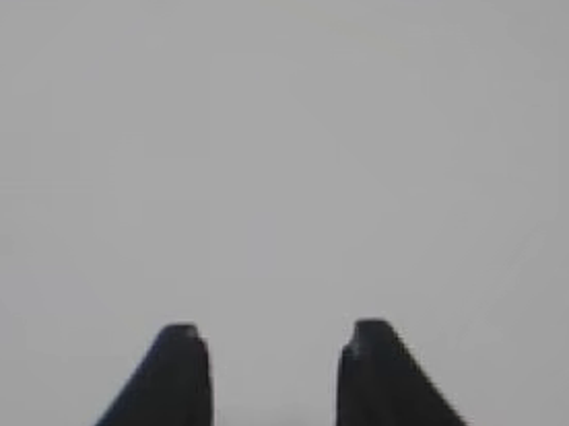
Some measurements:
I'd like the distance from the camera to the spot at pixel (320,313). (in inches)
14.5

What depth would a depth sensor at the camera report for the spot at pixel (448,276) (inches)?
14.9

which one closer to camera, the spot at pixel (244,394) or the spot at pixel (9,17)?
spot at pixel (244,394)

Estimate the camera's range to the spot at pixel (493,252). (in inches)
15.3

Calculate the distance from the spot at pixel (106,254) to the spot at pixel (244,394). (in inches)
3.5

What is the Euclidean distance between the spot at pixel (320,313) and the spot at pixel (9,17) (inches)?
10.9

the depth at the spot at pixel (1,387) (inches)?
13.7

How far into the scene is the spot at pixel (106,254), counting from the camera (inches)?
15.6

